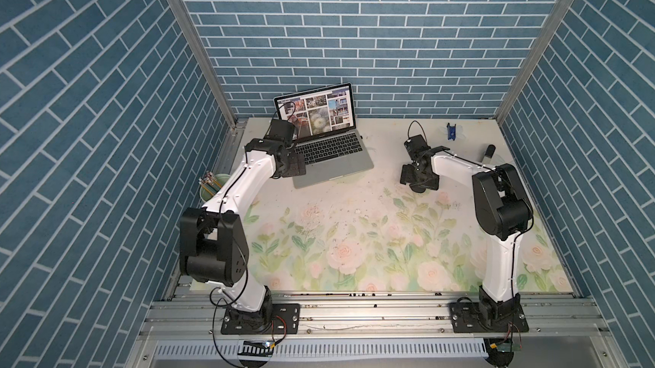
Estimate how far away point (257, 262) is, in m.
0.847
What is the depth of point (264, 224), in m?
0.935
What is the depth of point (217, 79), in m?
1.089
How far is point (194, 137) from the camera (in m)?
0.980
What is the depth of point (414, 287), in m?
0.809
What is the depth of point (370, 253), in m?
0.865
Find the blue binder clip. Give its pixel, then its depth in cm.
(452, 130), 117.4 cm
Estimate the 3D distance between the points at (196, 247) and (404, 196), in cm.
69.4
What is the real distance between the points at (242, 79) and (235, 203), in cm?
75.4
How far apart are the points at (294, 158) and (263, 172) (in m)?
0.231
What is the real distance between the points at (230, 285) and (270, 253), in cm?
41.8
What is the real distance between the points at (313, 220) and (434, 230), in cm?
39.9
